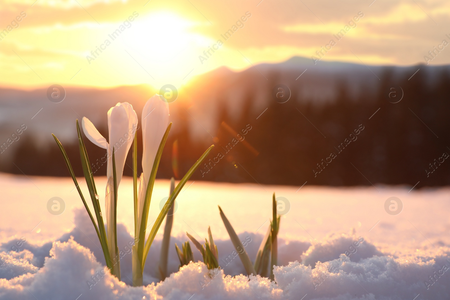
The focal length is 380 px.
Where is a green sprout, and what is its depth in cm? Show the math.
Location: (263, 248)
Opposite edges: (264, 276), (273, 193)
Size in pixels = sqrt((273 - 264)^2 + (276 - 193)^2) = 83 px
Actual size: about 5.1 cm
Depth = focal length * actual size / size in pixels = 380 * 5.1 / 83 = 23.3 cm
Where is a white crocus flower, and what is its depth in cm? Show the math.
Location: (148, 157)
Opposite edges: (135, 284), (158, 95)
Size in pixels = sqrt((158 - 135)^2 + (284 - 95)^2) = 190 px
Actual size: about 9.8 cm
Depth = focal length * actual size / size in pixels = 380 * 9.8 / 190 = 19.6 cm
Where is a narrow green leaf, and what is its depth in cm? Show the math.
Location: (94, 196)
Opposite edges: (76, 121), (110, 268)
Size in pixels = sqrt((110 - 76)^2 + (268 - 121)^2) = 151 px
Actual size: about 8.0 cm
Depth = focal length * actual size / size in pixels = 380 * 8.0 / 151 = 20.1 cm
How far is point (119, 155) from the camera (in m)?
0.201
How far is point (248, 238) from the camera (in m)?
0.270
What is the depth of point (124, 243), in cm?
24.8
